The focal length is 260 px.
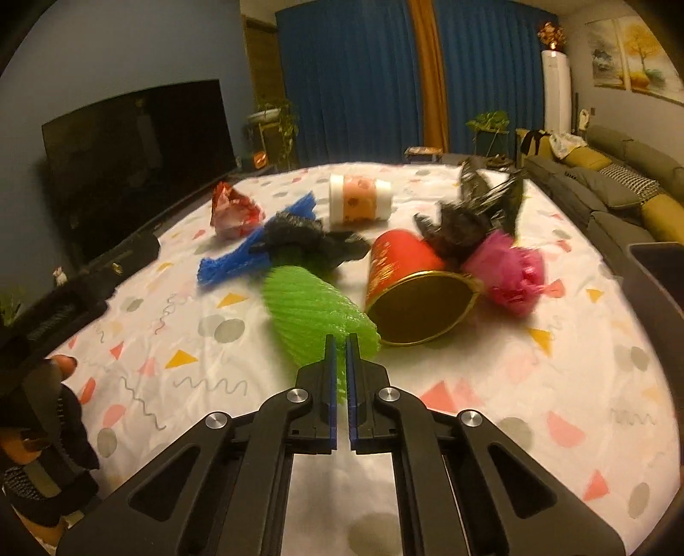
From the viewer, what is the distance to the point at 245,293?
0.26 meters

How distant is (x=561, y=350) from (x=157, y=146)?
1845 millimetres

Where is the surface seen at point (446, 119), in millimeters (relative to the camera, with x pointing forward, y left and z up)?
(2498, -1233, 1867)

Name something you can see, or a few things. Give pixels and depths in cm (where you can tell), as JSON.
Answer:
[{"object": "green foam net", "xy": [311, 303]}, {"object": "red can", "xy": [410, 282], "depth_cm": 15.9}, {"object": "pink bag", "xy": [508, 269], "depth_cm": 15.1}, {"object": "paper cup", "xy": [361, 198], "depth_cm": 31.7}, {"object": "red wrapper", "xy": [233, 210], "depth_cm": 34.4}]

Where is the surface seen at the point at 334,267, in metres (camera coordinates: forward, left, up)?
(0.250, 0.005, 0.011)

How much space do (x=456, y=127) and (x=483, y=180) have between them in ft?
10.30

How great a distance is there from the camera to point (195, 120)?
4.521 ft

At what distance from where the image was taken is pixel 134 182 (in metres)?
1.07

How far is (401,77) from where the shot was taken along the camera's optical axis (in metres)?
2.32

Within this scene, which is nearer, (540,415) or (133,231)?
(540,415)

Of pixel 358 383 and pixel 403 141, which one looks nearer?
pixel 358 383

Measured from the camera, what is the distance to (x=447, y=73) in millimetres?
2135

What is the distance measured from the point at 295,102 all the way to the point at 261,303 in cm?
344.4

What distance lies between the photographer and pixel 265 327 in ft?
0.72

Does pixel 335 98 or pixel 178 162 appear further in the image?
pixel 335 98

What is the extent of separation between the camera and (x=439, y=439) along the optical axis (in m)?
0.06

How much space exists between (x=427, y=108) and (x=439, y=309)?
3191 mm

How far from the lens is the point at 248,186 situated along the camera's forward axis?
0.62 meters
